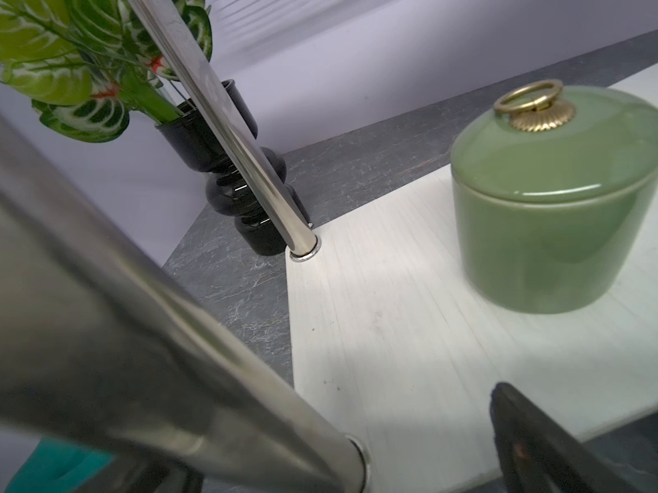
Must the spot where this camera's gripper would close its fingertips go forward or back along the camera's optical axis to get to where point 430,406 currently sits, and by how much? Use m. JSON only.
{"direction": "forward", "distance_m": 0.032}

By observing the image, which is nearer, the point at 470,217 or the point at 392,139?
the point at 470,217

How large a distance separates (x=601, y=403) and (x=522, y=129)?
4.19 inches

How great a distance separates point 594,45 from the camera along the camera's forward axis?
0.419 meters

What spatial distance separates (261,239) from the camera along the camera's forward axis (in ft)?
1.187

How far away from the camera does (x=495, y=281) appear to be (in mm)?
131

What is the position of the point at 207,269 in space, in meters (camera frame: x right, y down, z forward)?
(-0.176, 0.031, 0.421)

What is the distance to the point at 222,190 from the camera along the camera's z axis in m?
0.325

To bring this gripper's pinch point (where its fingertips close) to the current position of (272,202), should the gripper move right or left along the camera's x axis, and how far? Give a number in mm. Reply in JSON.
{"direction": "left", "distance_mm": 48}

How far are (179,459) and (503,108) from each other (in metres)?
0.152

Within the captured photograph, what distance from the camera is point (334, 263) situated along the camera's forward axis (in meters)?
0.221

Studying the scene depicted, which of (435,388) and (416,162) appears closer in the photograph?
(435,388)

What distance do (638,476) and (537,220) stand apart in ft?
0.465

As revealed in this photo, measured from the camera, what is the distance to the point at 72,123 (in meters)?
0.212

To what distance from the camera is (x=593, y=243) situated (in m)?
0.100

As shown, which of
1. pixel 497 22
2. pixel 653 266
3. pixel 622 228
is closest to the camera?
pixel 622 228

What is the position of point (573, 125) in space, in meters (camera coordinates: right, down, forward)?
(0.091, -0.042, 0.096)

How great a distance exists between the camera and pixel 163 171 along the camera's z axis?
23.29 inches

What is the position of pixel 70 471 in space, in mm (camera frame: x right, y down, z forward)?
(-220, 181, 256)

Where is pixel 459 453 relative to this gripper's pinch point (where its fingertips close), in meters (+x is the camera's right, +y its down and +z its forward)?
(0.047, 0.031, 0.017)

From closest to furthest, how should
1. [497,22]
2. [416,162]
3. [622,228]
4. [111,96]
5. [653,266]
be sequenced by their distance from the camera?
[622,228]
[653,266]
[111,96]
[416,162]
[497,22]

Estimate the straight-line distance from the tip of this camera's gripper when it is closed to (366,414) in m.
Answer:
0.053

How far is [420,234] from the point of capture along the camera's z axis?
204 mm

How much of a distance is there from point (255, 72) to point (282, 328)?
47.2cm

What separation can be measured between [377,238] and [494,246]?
0.359 feet

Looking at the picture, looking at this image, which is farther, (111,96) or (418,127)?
(418,127)

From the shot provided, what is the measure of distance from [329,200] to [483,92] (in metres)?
0.319
